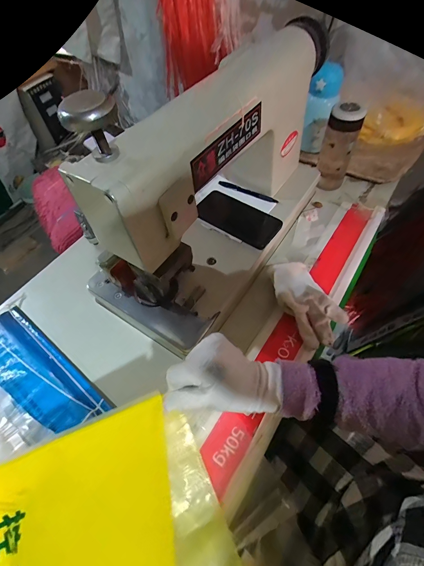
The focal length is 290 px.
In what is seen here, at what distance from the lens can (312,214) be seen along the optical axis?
64.4 cm

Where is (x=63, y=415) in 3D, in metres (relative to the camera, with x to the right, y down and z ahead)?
(-0.216, 0.193, 0.426)

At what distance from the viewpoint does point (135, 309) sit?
0.490 m

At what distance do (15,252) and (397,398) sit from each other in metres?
1.999

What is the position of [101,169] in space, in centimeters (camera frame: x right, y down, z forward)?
(-11.1, -11.4, 29.5)

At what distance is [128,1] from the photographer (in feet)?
3.761

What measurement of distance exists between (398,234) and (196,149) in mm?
988

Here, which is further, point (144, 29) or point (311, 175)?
point (144, 29)

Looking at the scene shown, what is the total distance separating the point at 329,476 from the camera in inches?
17.56

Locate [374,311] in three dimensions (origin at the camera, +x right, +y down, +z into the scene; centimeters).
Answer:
(69.9, 12.4, 126.1)

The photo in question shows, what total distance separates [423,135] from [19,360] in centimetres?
97.8

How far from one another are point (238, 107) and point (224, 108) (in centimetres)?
2.1

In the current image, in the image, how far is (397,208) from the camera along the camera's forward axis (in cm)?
102.6

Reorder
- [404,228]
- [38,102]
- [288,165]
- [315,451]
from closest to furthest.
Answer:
[315,451] < [288,165] < [404,228] < [38,102]

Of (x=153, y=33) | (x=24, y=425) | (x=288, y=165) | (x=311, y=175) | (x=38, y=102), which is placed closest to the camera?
(x=24, y=425)

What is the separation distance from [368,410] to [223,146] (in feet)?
1.168

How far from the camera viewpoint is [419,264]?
3.400 feet

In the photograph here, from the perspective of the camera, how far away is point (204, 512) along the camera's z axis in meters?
0.346

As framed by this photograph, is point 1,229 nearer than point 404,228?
No

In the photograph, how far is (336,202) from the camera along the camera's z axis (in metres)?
0.670

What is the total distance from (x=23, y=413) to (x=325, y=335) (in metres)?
0.476

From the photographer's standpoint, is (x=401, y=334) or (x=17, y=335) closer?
(x=17, y=335)

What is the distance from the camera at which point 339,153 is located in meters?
0.626
